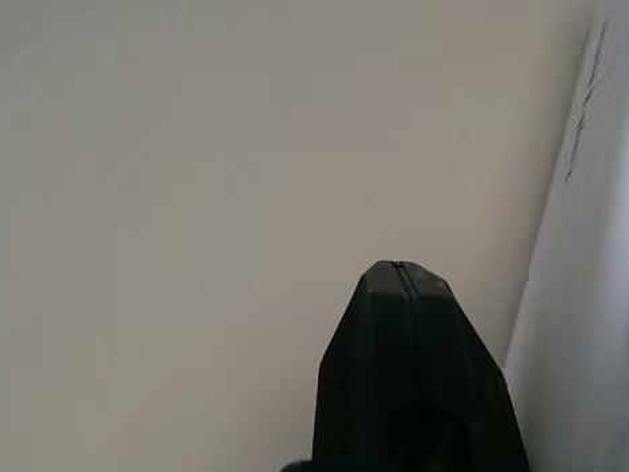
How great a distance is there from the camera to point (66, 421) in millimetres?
209

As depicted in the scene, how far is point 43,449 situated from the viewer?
0.206 metres

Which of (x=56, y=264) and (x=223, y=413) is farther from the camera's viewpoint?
(x=56, y=264)

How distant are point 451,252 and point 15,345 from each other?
0.631 ft

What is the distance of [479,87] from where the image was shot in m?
0.214

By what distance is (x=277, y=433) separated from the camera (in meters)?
0.173

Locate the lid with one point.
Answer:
(599, 275)

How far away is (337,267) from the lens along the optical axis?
0.641 ft

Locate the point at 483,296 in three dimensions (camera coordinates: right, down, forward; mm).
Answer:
(55, 20, 170)

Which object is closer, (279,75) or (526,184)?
(526,184)

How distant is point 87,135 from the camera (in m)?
0.301

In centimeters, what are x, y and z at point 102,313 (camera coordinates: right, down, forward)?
(-8.9, 3.3, 23.0)

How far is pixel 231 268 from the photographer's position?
0.214m

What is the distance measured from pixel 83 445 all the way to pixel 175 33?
0.749 feet

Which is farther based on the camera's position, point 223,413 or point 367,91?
point 367,91

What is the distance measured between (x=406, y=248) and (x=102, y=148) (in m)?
0.183

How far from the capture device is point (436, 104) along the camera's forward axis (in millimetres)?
218
